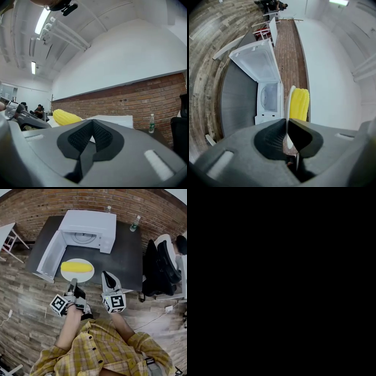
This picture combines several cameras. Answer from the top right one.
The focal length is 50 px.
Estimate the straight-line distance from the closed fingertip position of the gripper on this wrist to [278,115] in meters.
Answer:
0.39

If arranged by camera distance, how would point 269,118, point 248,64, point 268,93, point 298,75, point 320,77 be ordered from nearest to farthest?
point 248,64 → point 269,118 → point 268,93 → point 320,77 → point 298,75

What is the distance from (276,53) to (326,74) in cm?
117.9

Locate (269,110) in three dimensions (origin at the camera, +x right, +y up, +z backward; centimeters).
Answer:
(-12.3, -16.5, -52.0)

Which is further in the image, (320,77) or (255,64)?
(320,77)

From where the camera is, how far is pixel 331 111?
73.0cm

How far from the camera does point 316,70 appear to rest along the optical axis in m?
0.85

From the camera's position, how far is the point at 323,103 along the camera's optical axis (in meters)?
0.77

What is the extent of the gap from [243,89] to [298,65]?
3.477ft

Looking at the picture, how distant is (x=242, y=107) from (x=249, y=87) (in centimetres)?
16.4

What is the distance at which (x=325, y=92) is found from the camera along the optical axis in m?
0.79

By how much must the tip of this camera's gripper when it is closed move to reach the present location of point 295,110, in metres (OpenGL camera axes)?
(0.015, 0.009, -0.022)

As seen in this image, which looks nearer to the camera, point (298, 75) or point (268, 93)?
point (268, 93)

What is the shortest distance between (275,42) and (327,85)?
5.405 feet

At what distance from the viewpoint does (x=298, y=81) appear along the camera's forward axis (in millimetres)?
991

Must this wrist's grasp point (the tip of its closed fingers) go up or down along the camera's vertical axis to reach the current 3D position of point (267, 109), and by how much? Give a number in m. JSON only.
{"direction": "down", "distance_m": 0.104}

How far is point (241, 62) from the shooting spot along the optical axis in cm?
26.0

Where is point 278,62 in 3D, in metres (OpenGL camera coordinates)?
(-0.090, 0.671, -1.093)

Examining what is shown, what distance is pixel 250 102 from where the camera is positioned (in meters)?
0.44

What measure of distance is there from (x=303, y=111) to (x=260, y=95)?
0.48 meters

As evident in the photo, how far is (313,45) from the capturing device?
0.94 meters

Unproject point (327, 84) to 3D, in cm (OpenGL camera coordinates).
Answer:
(80.4, 16.1, -79.8)

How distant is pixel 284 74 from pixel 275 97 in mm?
659

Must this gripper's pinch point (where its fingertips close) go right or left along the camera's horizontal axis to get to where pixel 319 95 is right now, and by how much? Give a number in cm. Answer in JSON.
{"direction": "right", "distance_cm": 58.7}

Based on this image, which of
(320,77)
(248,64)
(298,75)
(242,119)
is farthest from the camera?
(298,75)

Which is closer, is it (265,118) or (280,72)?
(265,118)

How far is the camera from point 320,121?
738 mm
